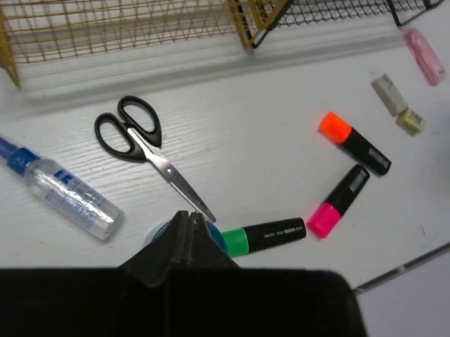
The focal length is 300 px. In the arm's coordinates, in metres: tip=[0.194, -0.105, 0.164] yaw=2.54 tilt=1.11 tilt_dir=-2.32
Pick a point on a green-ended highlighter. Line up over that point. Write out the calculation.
Green-ended highlighter: at (246, 240)
Spot straight below the gripper: (152, 232)
Offset right in the picture: about 0.094 m
Offset up in the picture: about -0.007 m
Picture right, in the arm's axes = (cos(yaw), sin(yaw)) = (cos(2.54), sin(2.54)) = (-0.824, 0.566)
Picture up, in the arm's axes = (-sin(yaw), cos(yaw)) = (-0.566, -0.824)
Move = offset right * picture right + offset up * picture up = 0.094 * (-0.824, 0.566) + (-0.007) * (-0.566, -0.824) = (-0.073, 0.059) m
New position = tip + move = (0.194, -0.105) + (-0.073, 0.059) = (0.121, -0.046) m
Length of the move = sqrt((-0.073)^2 + 0.059^2) = 0.094 m
Lined up before moving (within 0.02 m)? 0.094 >= 0.02, so no
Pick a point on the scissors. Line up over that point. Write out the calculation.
Scissors: at (144, 142)
Spot straight below the gripper: (152, 232)
Offset right in the picture: about -0.012 m
Offset up in the picture: about 0.090 m
Picture right, in the arm's axes = (cos(yaw), sin(yaw)) = (cos(2.54), sin(2.54)) = (-0.824, 0.566)
Picture up, in the arm's axes = (-sin(yaw), cos(yaw)) = (-0.566, -0.824)
Move = offset right * picture right + offset up * picture up = -0.012 * (-0.824, 0.566) + 0.090 * (-0.566, -0.824) = (-0.041, -0.081) m
New position = tip + move = (0.194, -0.105) + (-0.041, -0.081) = (0.153, -0.186) m
Length of the move = sqrt((-0.041)^2 + (-0.081)^2) = 0.091 m
Lined up before moving (within 0.02 m)? 0.091 >= 0.02, so no
